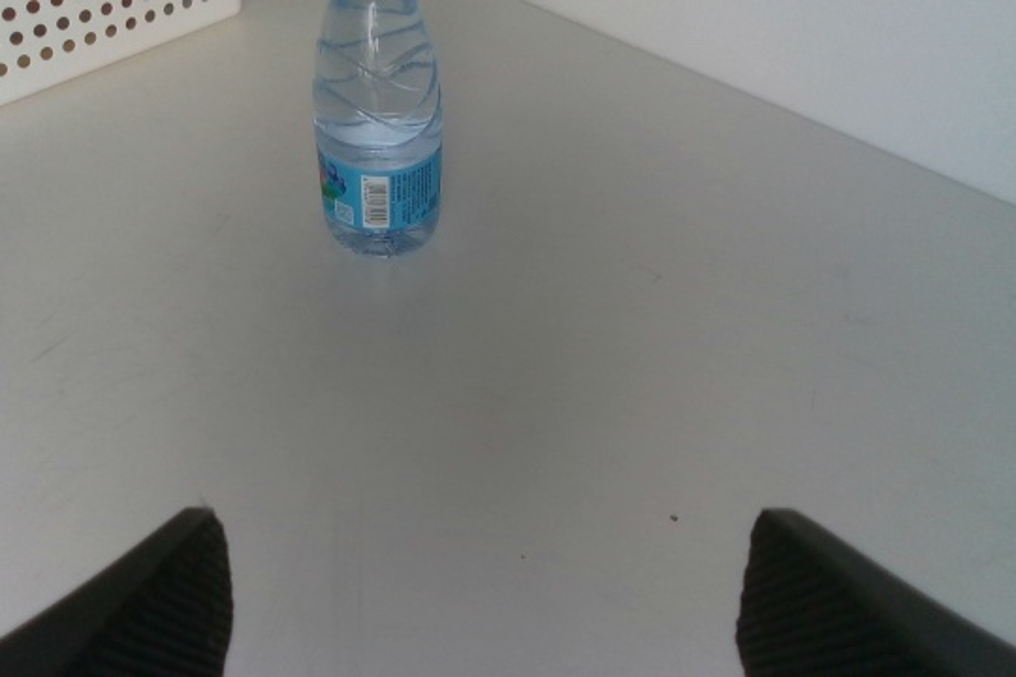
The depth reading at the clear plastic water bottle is 15.8 in.
